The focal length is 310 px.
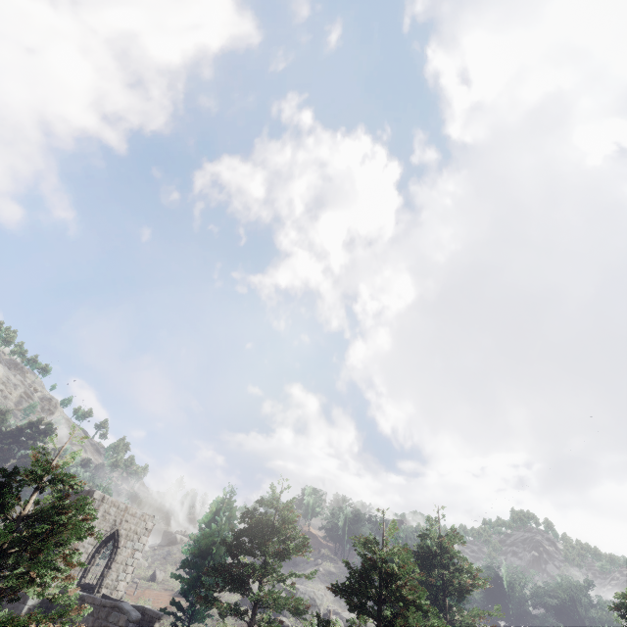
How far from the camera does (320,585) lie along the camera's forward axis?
5638 centimetres

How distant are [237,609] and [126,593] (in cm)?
3758

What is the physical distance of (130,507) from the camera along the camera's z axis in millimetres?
21703

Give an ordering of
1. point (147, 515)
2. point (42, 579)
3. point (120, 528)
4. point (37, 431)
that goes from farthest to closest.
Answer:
point (37, 431) > point (147, 515) > point (120, 528) > point (42, 579)

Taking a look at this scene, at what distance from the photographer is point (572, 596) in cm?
4956

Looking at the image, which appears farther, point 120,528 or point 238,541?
point 120,528

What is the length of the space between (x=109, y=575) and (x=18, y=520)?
16.1m

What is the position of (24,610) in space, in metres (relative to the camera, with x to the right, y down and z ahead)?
(-14.70, 15.09, 15.91)

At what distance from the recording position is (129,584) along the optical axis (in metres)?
45.0

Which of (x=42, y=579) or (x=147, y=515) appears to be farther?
(x=147, y=515)

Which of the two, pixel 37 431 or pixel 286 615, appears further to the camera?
pixel 37 431

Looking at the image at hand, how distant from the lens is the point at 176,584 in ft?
158

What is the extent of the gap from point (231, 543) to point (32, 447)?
14304 mm

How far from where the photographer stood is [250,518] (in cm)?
1925

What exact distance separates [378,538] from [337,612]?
23457 millimetres

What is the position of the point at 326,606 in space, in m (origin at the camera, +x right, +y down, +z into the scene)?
(2.15, 47.62, 50.88)

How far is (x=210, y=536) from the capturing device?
24172 millimetres

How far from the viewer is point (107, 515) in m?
20.2

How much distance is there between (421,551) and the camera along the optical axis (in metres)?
19.9

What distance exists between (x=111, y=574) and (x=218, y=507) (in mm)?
16670

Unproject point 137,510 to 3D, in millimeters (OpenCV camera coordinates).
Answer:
(-12411, 13932, 22125)

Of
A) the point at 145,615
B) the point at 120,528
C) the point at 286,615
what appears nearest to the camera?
the point at 145,615

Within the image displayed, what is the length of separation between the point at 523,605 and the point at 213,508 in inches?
1982
